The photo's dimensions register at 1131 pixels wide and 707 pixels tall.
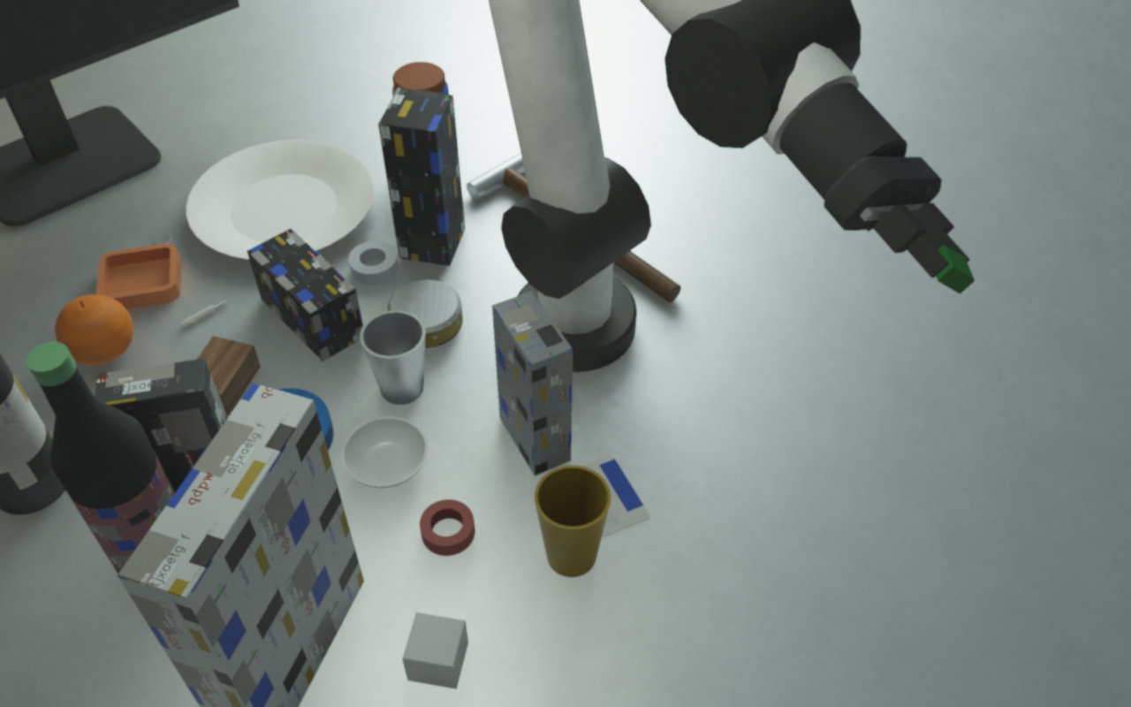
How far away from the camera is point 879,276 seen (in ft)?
4.200

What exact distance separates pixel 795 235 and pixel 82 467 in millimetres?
873

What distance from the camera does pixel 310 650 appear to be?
2.988 ft

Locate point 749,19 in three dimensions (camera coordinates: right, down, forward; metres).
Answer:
(0.139, -0.252, 0.786)

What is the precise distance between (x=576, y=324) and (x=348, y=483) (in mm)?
299

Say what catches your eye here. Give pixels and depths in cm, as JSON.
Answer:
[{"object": "box", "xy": [423, 175], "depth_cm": 118.7}, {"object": "bottle", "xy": [100, 457], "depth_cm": 84.2}]

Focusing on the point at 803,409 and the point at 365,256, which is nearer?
the point at 803,409

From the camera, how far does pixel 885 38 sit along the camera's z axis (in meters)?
1.634

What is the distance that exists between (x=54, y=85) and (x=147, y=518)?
918 mm

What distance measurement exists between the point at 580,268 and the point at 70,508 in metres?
0.568

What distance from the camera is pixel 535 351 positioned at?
3.147 ft

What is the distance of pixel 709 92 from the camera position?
82.8 cm

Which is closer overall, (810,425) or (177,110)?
(810,425)

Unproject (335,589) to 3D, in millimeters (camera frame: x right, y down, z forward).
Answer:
(-205, 210, 931)

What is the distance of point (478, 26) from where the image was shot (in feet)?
5.422

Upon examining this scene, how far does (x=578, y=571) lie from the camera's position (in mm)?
993

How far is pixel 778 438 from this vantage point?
1.115 m

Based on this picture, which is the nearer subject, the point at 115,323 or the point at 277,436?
the point at 277,436
